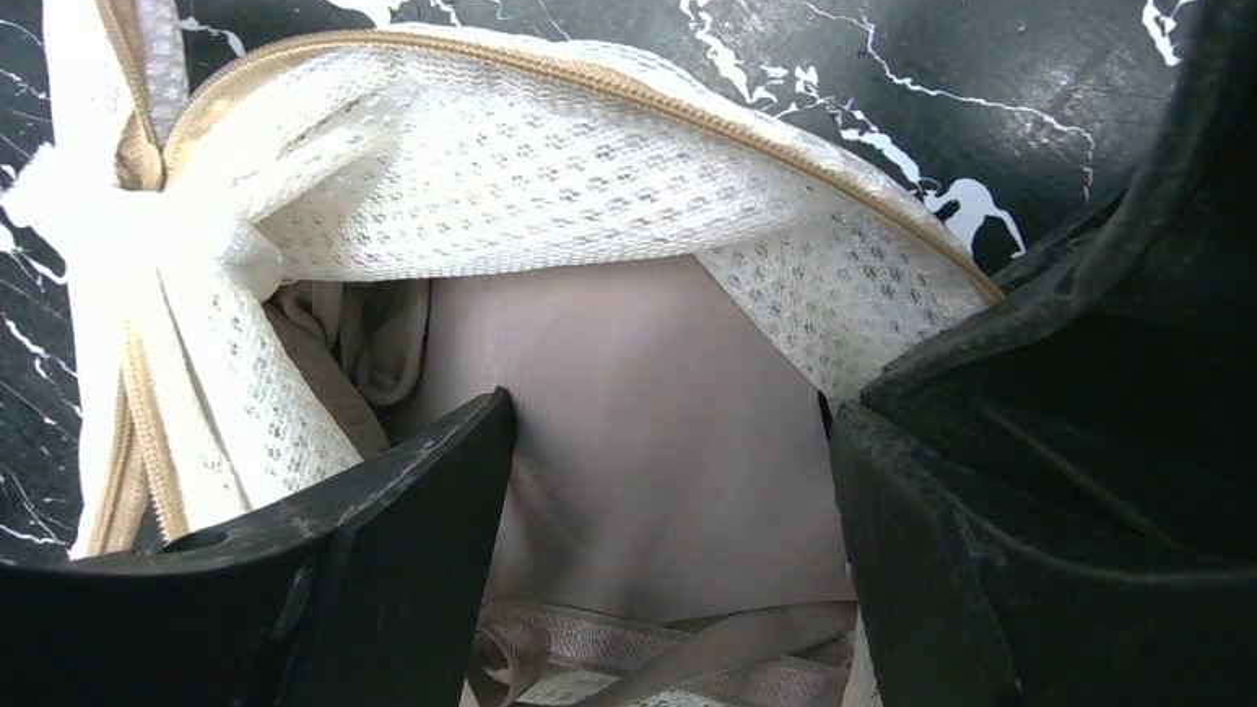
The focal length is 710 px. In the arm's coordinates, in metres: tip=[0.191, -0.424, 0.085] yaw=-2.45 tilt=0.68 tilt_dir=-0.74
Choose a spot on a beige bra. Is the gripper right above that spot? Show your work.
Beige bra: pixel (633, 400)
Spot straight below the gripper: (667, 413)
Gap right in the image: about -0.007 m
Gap up in the image: about 0.004 m
Image right, in the arm's axes = (cos(yaw), sin(yaw)) = (cos(-2.45), sin(-2.45)) = (-0.770, -0.638)
Image up, in the arm's axes = (-sin(yaw), cos(yaw)) = (0.638, -0.770)
Move = gap right * image right + gap up * image up = -0.007 * (-0.770, -0.638) + 0.004 * (0.638, -0.770) = (0.008, 0.001) m
Target = tip + move = (0.191, -0.424) + (0.008, 0.001) = (0.199, -0.423) m
Distance to move = sqrt(0.008^2 + 0.001^2) = 0.008 m
Lined up (within 0.02 m)? 0.008 < 0.02, so yes
